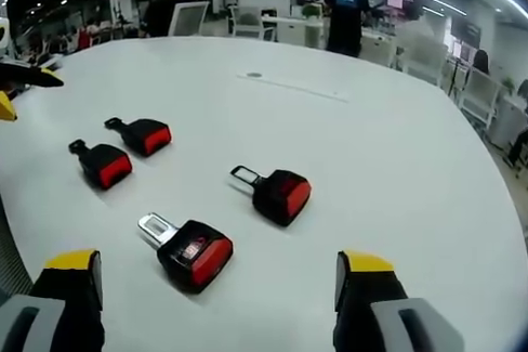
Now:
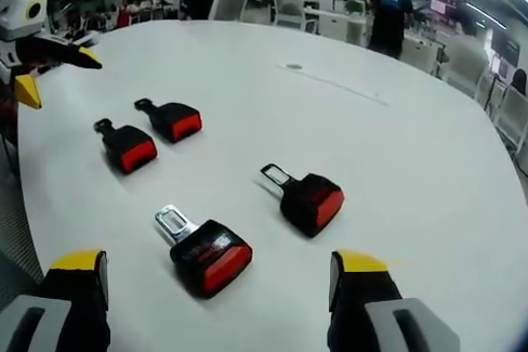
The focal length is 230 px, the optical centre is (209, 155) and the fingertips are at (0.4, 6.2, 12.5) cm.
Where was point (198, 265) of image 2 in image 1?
[185, 261]
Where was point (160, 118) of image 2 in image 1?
[131, 135]
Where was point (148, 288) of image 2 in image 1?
[140, 290]
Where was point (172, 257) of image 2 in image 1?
[159, 258]
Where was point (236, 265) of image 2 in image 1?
[220, 258]
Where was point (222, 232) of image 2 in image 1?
[203, 229]
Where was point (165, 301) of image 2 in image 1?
[155, 300]
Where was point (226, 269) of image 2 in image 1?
[211, 262]
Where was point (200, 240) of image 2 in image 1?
[184, 239]
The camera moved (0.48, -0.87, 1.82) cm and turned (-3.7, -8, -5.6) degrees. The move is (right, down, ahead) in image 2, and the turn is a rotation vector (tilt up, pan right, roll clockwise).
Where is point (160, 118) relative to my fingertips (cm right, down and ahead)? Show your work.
Match in image 1: (131, 135)
Lens distortion: small
Corrected for the turn = (131, 135) rotated by (3.7, 8, 5.6) degrees = (168, 115)
Parallax in x = 168 - 160 = 8 px, too small to triangulate
Depth by eye: about 30.4 cm
Right of the camera: about -6.6 cm
Down from the camera: about -5.1 cm
From the fingertips = (right, down, depth) - fingertips = (-6.6, -5.1, 30.4) - (0.4, 6.2, 12.5) = (-7.0, -11.3, 17.9) cm
Between the fingers? no
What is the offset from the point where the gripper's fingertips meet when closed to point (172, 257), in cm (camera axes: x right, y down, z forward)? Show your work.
Match in image 1: (159, 258)
Lens distortion: small
Corrected for the turn = (159, 258) rotated by (3.7, 8, 5.6) degrees = (184, 235)
Parallax in y = 235 - 257 = -22 px
Pixels from centre = 235 - 155 = 80 px
Depth = (focal length * move down - pixels from centre * move ahead) / parallax = (230 * (-0.87) - 80 * 1.82) / (-22) = (-200.1 - 145.6) / (-22) = -345.7 / (-22) = 15.7 cm
Right of the camera: about -2.7 cm
Down from the camera: about 7.5 cm
From the fingertips = (right, down, depth) - fingertips = (-2.7, 7.5, 15.7) - (0.4, 6.2, 12.5) = (-3.1, 1.3, 3.2) cm
Between the fingers? no
